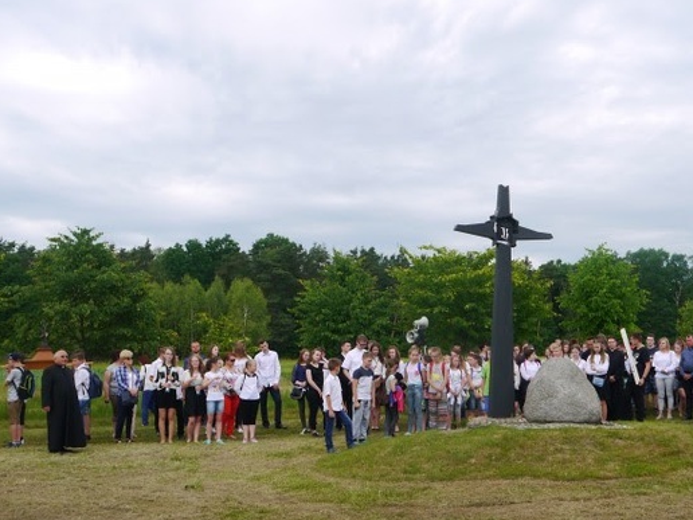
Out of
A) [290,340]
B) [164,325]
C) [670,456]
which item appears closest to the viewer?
[670,456]

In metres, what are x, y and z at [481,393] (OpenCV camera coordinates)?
(3.11, 3.07, 18.26)

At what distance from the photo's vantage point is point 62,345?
31.8 metres

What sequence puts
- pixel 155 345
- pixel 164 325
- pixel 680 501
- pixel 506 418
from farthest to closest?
pixel 164 325 → pixel 155 345 → pixel 506 418 → pixel 680 501

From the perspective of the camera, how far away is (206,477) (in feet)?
38.0

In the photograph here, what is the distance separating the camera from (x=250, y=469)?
12.3 metres

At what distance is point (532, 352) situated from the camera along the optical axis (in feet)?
61.7

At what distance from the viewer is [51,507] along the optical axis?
9529 millimetres

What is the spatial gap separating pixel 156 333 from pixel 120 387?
665 inches

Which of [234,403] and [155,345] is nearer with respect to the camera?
[234,403]

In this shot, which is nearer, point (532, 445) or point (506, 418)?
point (532, 445)

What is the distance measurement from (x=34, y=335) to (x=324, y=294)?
15.0 m

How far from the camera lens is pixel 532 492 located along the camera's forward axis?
9.69m

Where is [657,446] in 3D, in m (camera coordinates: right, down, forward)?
(4.53, 2.72, 11.39)

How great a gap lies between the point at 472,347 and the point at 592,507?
3619 centimetres

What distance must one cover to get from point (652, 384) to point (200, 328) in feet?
114

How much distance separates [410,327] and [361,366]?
32802 mm

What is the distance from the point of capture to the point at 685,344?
1853 centimetres

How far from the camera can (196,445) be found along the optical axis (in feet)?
50.3

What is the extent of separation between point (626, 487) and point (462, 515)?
2488 mm

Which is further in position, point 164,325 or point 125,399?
point 164,325

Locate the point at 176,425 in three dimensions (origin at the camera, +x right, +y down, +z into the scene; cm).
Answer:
(-388, 379, 1841)

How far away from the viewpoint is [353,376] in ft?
46.8
